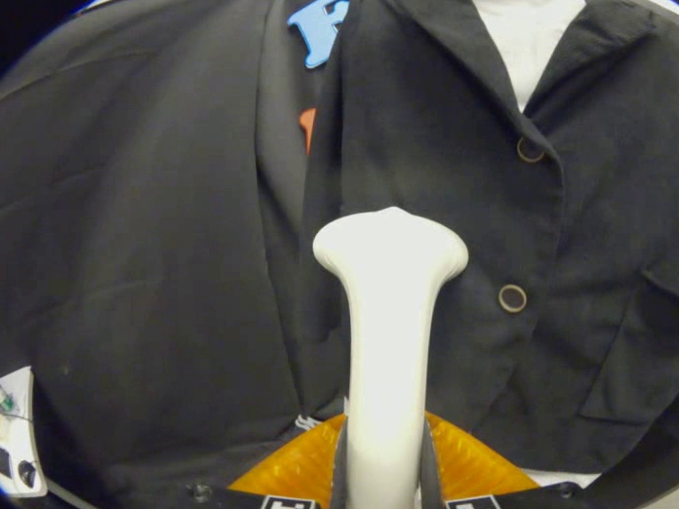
closest to cam between the spot at (508, 482) and the white garment steamer seen at (387, 366)?
Answer: the spot at (508, 482)
What's farther from the viewpoint: the spot at (186, 114) or the spot at (259, 473)?
Answer: the spot at (186, 114)
If I drew a straight line from the white garment steamer seen at (387, 366) to the spot at (181, 99), how long would it be?
Answer: approx. 764 millimetres
Estimate the depth separation of the spot at (204, 123) relative to the spot at (398, 442).
Answer: approx. 535 millimetres
Do you think the spot at (393, 474) or the spot at (181, 99) is closer to the camera?
Answer: the spot at (393, 474)
what's the real distance the spot at (204, 123) to the spot at (259, 473)
Answer: approx. 766 millimetres
